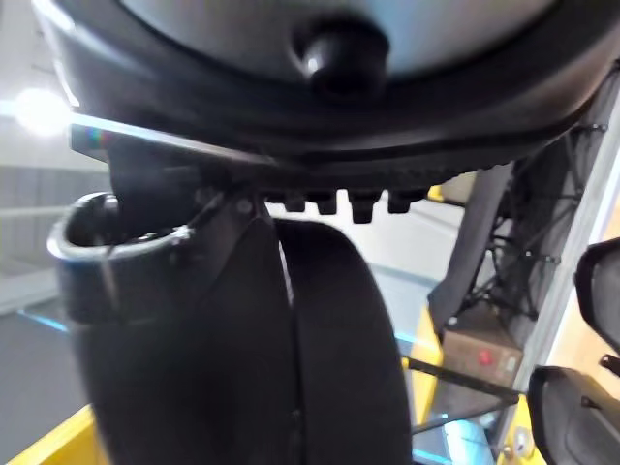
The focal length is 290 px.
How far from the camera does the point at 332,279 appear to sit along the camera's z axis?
75 millimetres

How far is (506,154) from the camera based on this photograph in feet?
0.217

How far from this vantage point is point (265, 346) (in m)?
0.064

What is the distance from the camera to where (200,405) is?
58 millimetres

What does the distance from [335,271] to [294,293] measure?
0.041 ft

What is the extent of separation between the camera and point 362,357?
68 millimetres

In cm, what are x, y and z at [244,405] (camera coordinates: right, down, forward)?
(-1.5, 3.6, 6.2)

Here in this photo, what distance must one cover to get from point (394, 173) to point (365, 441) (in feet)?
0.198

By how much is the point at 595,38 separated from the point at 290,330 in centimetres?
8.1

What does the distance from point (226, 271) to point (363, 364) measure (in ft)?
0.125

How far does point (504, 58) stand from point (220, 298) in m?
0.070

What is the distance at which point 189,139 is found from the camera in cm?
6.0

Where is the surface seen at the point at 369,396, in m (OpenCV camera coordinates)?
(0.012, 0.036, 0.067)

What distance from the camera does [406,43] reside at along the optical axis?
5.0 cm

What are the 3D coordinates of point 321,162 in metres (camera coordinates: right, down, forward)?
(0.001, -0.017, 0.066)

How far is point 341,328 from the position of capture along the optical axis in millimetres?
70

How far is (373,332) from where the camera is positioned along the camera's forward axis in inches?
2.77
